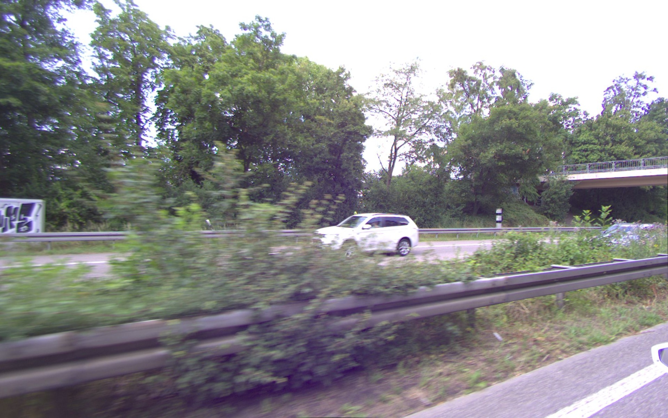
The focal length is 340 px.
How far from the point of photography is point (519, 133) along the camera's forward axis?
2667 centimetres

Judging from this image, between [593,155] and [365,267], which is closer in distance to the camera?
[365,267]

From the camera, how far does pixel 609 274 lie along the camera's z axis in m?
5.31

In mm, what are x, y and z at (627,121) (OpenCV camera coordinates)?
(40505, -12094, 47695)

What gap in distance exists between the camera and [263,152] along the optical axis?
1957 cm

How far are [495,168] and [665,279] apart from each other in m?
25.8

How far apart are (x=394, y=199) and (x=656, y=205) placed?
49.6 metres

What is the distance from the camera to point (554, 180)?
3633 centimetres

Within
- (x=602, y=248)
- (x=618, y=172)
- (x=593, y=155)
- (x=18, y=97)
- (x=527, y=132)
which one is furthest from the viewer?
(x=593, y=155)

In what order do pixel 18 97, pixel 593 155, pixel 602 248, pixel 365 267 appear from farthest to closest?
pixel 593 155 → pixel 18 97 → pixel 602 248 → pixel 365 267

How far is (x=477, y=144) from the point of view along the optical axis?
90.6ft

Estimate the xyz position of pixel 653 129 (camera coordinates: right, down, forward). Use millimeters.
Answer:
(40571, -10047, 43773)

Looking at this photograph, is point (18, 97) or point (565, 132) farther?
point (565, 132)

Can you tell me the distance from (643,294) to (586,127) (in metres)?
47.1

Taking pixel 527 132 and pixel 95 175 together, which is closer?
pixel 95 175

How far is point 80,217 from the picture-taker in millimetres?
15833

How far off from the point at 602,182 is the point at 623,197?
10093mm

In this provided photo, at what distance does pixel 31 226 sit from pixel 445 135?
2162 centimetres

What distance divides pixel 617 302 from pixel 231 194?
6116mm

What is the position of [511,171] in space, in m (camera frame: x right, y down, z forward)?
(15.65, -3.41, 30.71)

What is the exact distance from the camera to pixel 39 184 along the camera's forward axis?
15.1 metres

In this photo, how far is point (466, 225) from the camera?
24.2 m

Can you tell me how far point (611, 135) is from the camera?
1630 inches
